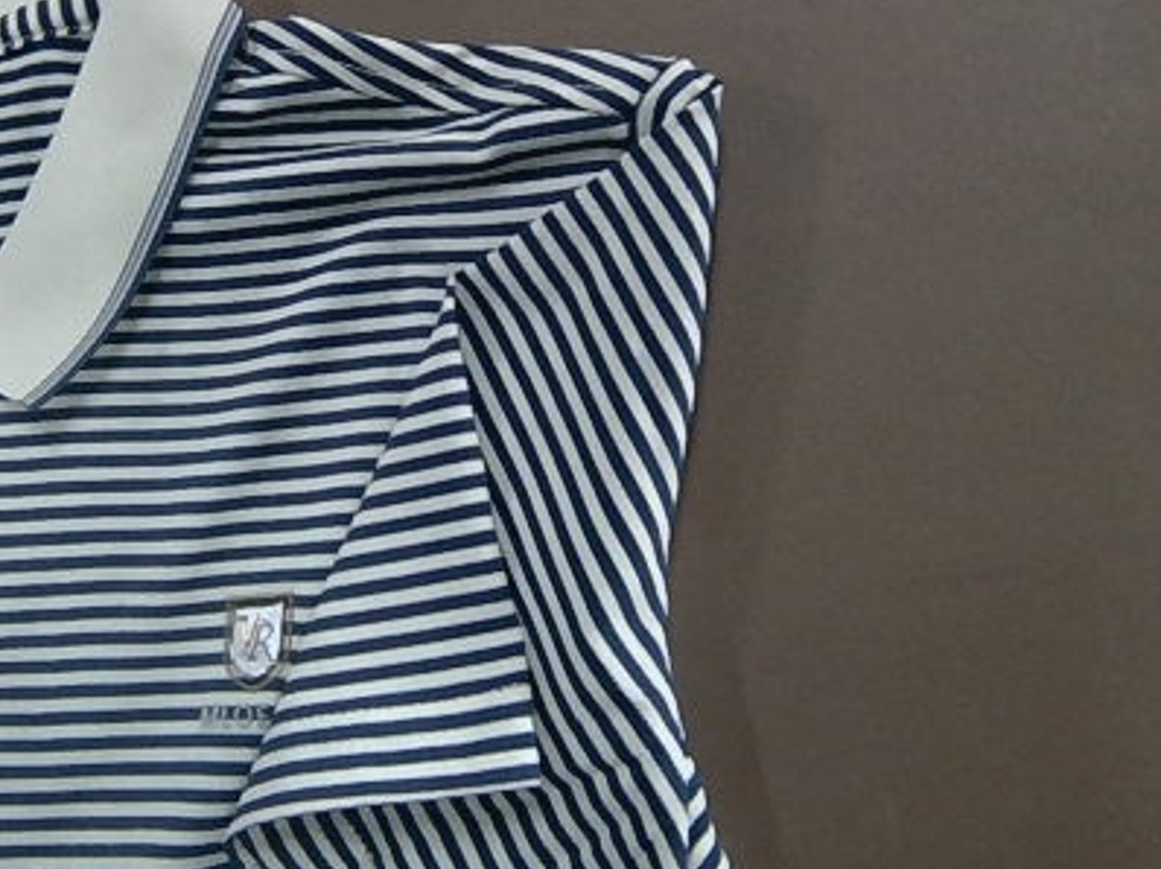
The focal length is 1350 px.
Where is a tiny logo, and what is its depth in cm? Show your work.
Pixel: (258, 619)
Endpoints: (258, 599), (258, 686)
Apparent size = 686 - 599 = 87 px
Actual size ≈ 2.0 cm
Distance from the camera = focal length × actual size / apparent size = 1350 × 2.0 / 87 = 31.0 cm
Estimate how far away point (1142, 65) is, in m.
0.277
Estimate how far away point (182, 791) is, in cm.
31.7
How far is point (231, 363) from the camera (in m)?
0.335
